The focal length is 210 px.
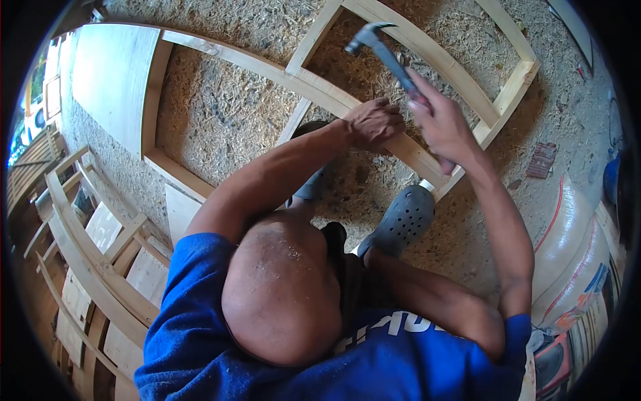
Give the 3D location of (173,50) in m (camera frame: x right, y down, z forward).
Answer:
(-0.462, -0.460, 0.386)

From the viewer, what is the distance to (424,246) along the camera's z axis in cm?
67.7

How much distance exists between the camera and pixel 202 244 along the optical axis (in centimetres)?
17.3

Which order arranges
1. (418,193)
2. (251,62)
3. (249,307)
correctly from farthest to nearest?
1. (418,193)
2. (251,62)
3. (249,307)

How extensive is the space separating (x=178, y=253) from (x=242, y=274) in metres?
0.09

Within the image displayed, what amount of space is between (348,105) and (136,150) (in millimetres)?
747

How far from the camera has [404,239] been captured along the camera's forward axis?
0.47 m

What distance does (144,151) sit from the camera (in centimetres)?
55.6

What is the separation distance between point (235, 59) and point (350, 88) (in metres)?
0.27

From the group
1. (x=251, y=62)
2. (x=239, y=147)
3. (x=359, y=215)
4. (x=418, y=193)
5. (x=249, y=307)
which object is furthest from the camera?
(x=359, y=215)

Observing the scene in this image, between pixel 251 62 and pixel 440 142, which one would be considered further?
pixel 251 62

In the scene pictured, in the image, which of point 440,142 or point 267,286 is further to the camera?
point 440,142

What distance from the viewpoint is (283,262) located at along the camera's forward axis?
156mm

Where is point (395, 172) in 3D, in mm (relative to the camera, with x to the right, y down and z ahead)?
(206, -69, 538)

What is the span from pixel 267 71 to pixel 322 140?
21.4cm

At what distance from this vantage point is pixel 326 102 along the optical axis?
39.1 cm

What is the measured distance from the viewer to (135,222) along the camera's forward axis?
800 millimetres

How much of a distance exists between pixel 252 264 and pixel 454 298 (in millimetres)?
267

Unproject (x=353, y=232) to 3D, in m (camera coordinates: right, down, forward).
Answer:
(0.108, 0.116, 0.666)

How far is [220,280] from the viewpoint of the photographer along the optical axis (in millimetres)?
156

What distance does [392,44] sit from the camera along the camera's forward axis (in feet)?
1.12

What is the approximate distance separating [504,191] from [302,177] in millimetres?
320
